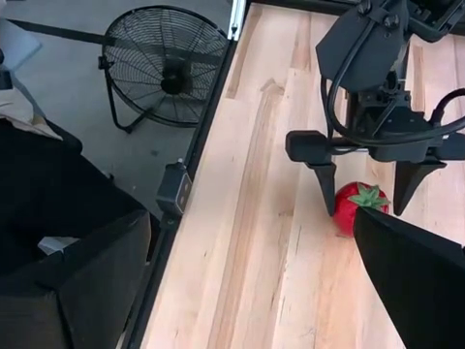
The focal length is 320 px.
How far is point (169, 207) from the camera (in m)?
0.377
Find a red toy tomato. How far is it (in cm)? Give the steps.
Pixel: (357, 194)
Edges: (334, 220), (379, 190)
Span in pixels = √((379 − 334)² + (220 − 190)²) = 54 px
Real span ≈ 6.2 cm
Distance from the camera = focal length × real span ÷ span in pixels = 320 × 6.2 ÷ 54 = 36.7 cm
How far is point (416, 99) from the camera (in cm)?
49.9
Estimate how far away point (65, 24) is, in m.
1.810
